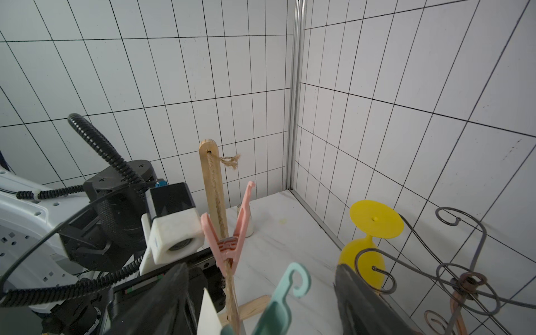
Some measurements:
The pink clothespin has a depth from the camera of 0.133 metres.
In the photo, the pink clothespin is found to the left of the gripper.
